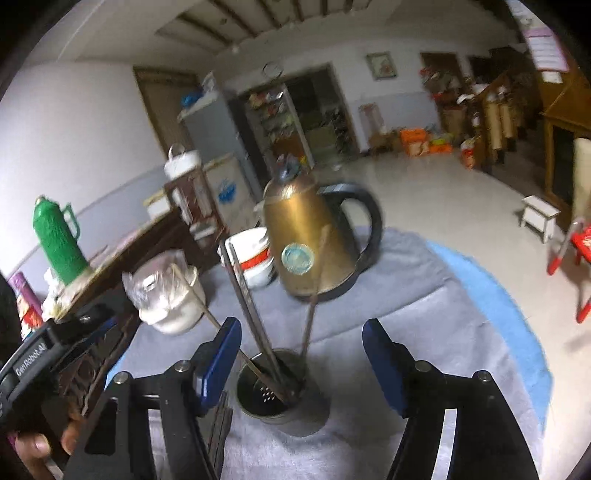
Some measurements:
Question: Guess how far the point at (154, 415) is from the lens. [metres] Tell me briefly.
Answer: Close to 0.27m.

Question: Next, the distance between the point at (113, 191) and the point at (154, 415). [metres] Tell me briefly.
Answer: They're about 1.85m apart.

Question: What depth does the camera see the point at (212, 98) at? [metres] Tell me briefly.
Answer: It's 2.08m away.

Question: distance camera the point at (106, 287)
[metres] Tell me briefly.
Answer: The point at (106, 287) sits about 0.46m away.

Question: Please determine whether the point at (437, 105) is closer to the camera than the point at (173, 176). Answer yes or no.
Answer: no

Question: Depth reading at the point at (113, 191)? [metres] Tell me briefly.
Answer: Looks like 1.33m.

